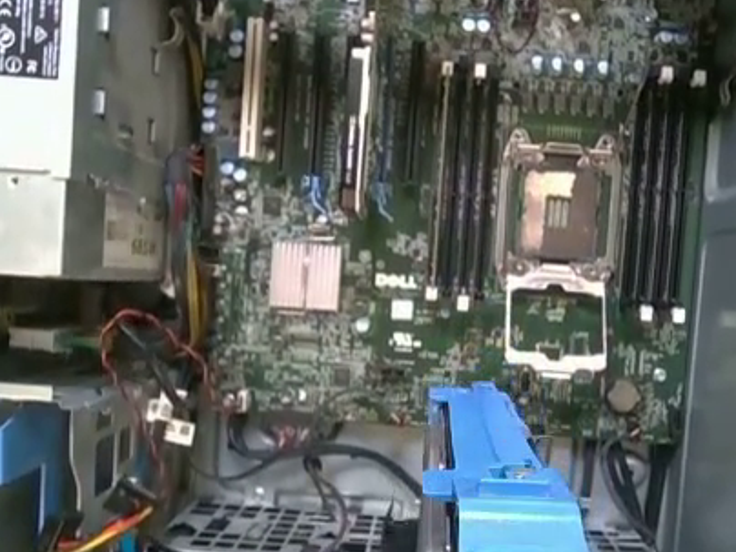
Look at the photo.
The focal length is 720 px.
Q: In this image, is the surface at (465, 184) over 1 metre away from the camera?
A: No.
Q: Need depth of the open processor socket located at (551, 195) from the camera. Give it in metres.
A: Depth: 0.452 metres.
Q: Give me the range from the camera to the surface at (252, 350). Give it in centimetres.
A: Roughly 46.8 centimetres.
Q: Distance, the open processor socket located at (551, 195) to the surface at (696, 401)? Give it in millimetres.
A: I'd say 160 millimetres.
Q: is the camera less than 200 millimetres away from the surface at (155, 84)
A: No.
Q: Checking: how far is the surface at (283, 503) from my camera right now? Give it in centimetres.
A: Somewhere near 47.5 centimetres.
